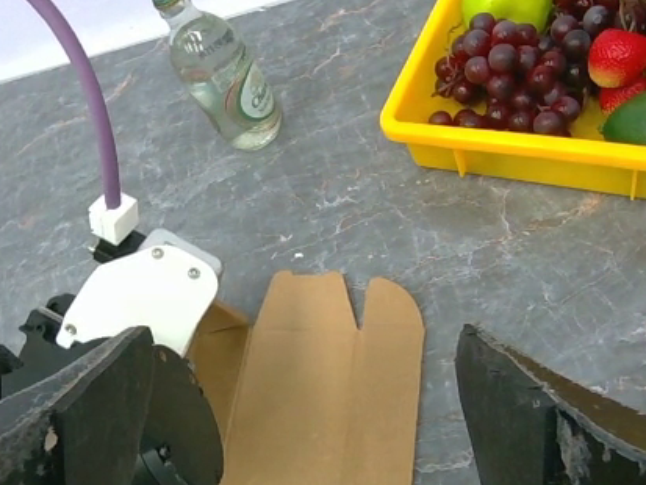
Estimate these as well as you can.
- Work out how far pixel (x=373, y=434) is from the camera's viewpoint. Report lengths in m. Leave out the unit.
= 0.416
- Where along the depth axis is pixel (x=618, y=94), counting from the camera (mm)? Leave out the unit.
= 445
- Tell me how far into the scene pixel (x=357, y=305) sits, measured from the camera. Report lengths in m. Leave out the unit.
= 0.474
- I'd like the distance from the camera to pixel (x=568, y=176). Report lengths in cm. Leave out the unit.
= 44.4
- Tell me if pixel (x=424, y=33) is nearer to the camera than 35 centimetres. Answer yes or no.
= No.
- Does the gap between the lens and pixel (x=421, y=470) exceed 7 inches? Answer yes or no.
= Yes.
